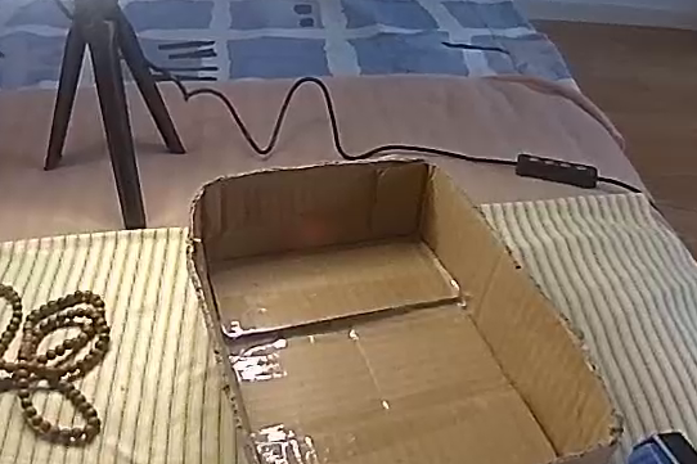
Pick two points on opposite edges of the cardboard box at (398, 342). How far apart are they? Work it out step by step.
True span ≈ 18.4 cm
Edge pixels: (230, 393), (545, 299)
Span in pixels = √((545 − 230)² + (393 − 299)²) = 329 px
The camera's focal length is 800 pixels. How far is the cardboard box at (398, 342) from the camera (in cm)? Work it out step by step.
Depth = focal length × true span / span in pixels = 800 × 18.4 / 329 = 44.7 cm
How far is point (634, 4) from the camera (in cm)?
187.5
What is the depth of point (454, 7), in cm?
104.8
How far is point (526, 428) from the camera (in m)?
0.407
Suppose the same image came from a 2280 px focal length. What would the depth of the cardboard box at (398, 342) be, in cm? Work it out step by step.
Depth = focal length × true span / span in pixels = 2280 × 18.4 / 329 = 127.5 cm
